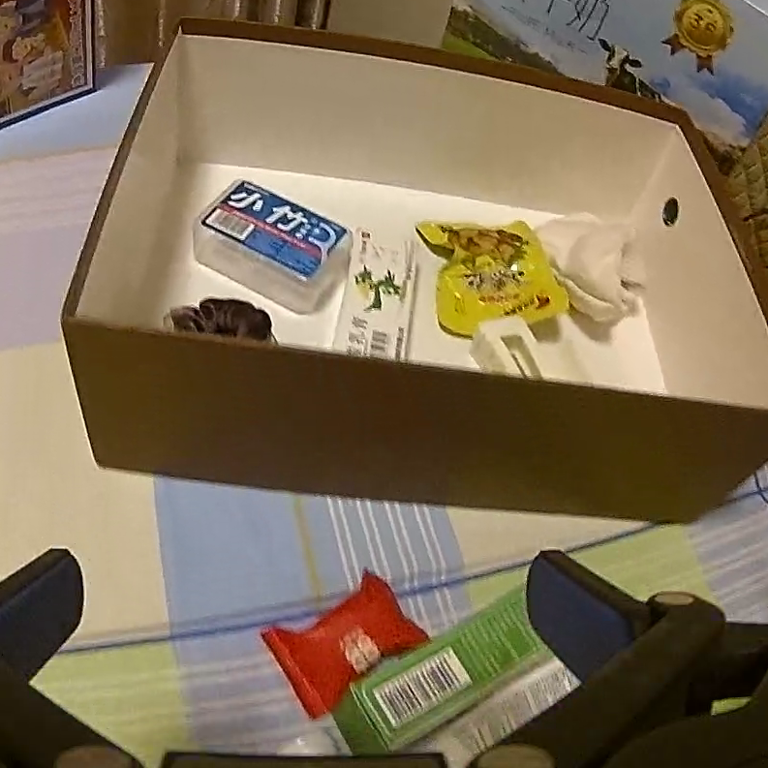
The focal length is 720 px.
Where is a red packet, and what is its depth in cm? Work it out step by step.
Position in the image: (344, 641)
Edges: (287, 678), (402, 610)
Span in pixels = sqrt((402 - 287)^2 + (678 - 610)^2) = 134 px
Physical span ≈ 6.0 cm
Depth = focal length * physical span / span in pixels = 720 * 6.0 / 134 = 32.2 cm
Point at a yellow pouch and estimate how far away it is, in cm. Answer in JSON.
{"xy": [484, 278], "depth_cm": 43.5}
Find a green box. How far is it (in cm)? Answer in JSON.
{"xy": [441, 680], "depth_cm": 26.2}
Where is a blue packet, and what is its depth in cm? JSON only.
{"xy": [276, 244], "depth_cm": 40.7}
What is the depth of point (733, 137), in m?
0.442
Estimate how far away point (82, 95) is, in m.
0.518
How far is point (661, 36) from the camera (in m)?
0.437
